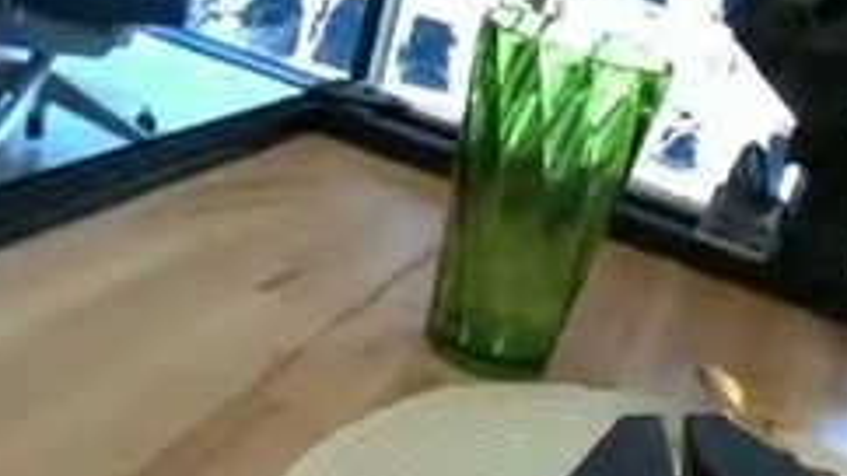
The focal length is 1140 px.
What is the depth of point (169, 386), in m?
0.45
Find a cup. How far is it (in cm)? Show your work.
Location: (558, 113)
Opposite edges: (462, 367), (577, 47)
Span in the image = sqrt((577 - 462)^2 + (367 - 47)^2) = 340 px
Actual span ≈ 15.9 cm
Distance = focal length * actual span / span in the image = 1140 * 15.9 / 340 = 53.3 cm
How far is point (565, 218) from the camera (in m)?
0.51
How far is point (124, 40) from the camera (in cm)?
279.6
